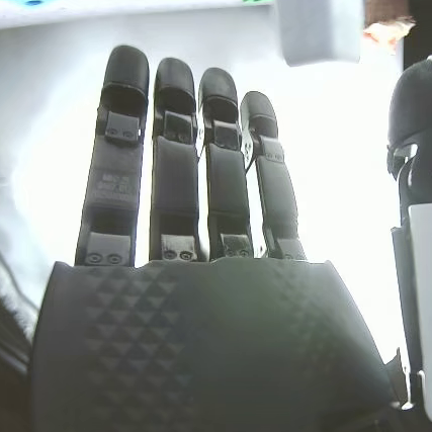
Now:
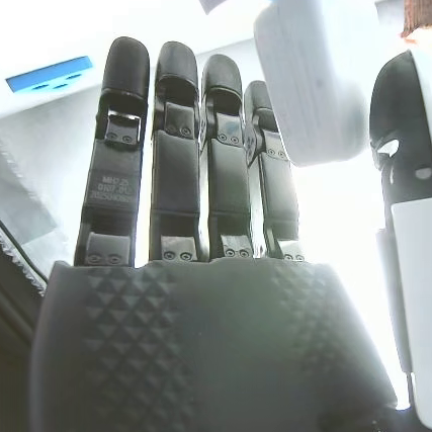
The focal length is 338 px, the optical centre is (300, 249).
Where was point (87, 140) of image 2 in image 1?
[42, 78]
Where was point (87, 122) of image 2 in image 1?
[44, 60]
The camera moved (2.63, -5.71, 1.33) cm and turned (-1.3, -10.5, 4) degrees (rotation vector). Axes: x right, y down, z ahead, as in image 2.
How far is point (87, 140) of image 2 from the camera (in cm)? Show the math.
Same point in image 1: (42, 78)
Lens distortion: too large to triangulate
Depth by eye ≈ 44.2 cm
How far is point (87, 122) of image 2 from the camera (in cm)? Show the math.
Same point in image 1: (44, 60)
Lens distortion: too large to triangulate
Depth by eye ≈ 43.6 cm
